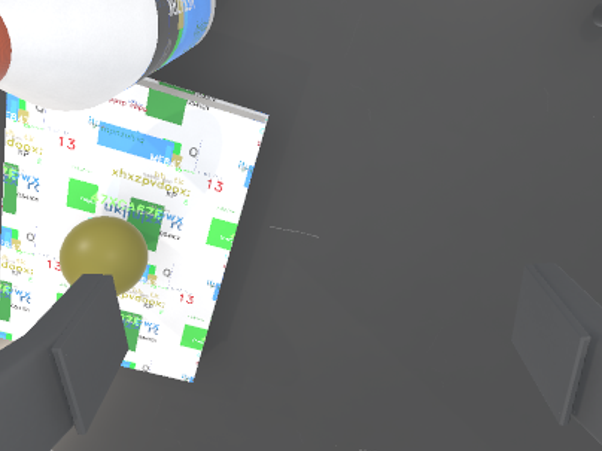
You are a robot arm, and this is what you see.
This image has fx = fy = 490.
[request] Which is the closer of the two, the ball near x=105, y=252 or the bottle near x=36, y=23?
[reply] The bottle
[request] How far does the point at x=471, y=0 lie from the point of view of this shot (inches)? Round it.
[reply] 12 inches
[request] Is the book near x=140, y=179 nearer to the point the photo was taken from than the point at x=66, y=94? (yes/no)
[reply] No
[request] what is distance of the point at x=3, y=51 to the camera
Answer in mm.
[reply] 132 millimetres
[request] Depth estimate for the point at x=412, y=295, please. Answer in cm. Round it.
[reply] 42 centimetres
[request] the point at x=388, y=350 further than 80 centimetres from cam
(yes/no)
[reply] No
